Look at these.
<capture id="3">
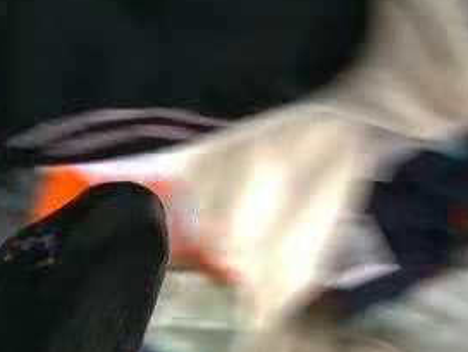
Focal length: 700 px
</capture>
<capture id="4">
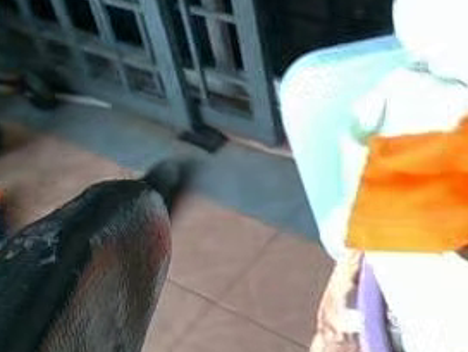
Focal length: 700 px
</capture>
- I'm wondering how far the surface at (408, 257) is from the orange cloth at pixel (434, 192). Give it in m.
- 0.032 m
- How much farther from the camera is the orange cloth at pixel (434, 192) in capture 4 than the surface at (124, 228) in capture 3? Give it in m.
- 0.197 m
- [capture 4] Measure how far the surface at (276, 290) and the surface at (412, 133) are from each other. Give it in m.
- 0.783 m
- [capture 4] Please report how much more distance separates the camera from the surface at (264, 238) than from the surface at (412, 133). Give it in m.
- 0.830 m
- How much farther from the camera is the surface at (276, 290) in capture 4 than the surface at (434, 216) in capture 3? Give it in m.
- 0.703 m
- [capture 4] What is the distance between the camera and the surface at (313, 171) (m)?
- 0.453 m
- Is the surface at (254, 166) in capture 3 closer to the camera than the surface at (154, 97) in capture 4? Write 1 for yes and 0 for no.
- 1
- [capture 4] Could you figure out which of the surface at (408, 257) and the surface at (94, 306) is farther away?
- The surface at (408, 257)
